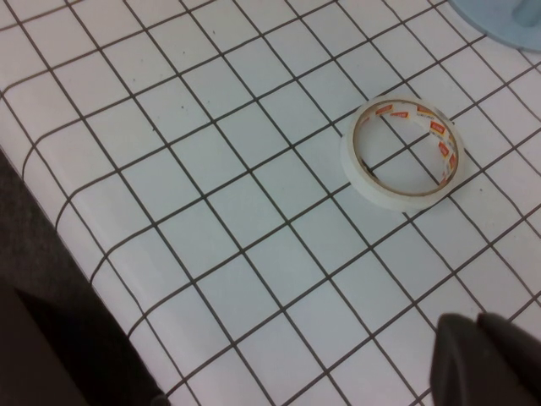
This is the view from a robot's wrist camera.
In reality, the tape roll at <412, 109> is 8.9 centimeters wide.
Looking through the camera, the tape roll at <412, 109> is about 39.7 centimeters away.
